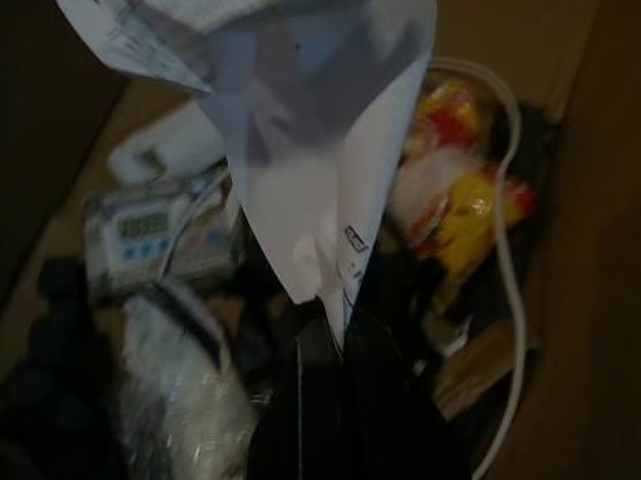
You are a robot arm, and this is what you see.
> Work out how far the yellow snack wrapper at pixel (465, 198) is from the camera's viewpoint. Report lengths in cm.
29.1
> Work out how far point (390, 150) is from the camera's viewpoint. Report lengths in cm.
9.2
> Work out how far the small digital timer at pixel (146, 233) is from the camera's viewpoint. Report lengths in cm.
32.1
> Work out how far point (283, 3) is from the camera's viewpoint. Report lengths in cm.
7.3
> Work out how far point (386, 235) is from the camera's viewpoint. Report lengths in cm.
31.3
